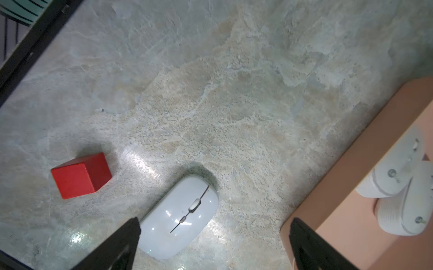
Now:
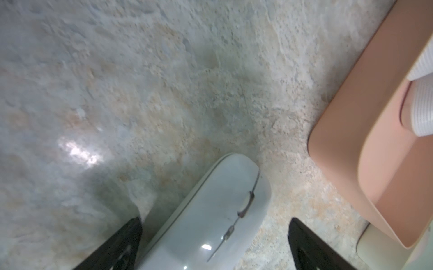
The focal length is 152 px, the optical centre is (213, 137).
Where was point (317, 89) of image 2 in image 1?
[285, 201]
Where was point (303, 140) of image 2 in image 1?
[276, 230]
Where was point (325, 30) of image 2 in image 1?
[287, 170]
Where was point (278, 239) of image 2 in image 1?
out of view
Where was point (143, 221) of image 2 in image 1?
moved
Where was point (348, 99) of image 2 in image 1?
[302, 215]
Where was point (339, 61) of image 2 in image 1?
[302, 184]
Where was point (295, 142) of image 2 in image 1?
[270, 231]
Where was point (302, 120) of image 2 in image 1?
[274, 219]
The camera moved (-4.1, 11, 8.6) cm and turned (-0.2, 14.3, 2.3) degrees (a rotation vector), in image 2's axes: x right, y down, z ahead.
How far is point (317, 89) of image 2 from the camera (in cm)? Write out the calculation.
Match in image 1: (285, 201)
Lens distortion: small, but non-square pixels can throw off triangulation
Depth ~ 12.3 cm
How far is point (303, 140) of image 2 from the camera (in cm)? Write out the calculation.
Match in image 1: (276, 230)
Lens distortion: small, but non-square pixels can throw off triangulation
Depth ~ 13.0 cm
